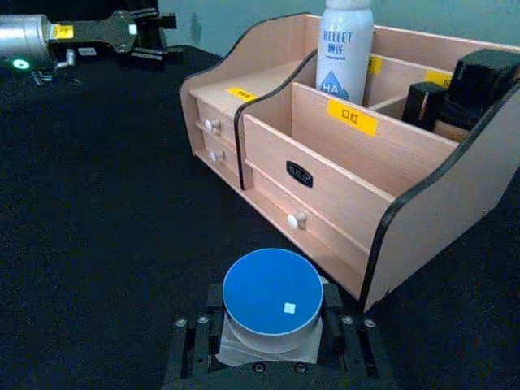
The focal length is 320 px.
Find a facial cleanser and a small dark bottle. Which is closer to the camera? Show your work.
Facial cleanser: at (345, 49), depth ≈ 25.7 cm
Small dark bottle: at (487, 76), depth ≈ 18.3 cm
Compare the depths: 18.3 < 25.7
Closer: small dark bottle
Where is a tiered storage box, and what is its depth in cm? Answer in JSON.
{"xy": [325, 162], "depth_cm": 21.2}
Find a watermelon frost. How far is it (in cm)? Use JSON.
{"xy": [273, 292], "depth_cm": 14.6}
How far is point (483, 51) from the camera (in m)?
0.20
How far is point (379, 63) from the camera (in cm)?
28.0
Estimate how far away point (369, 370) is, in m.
0.12
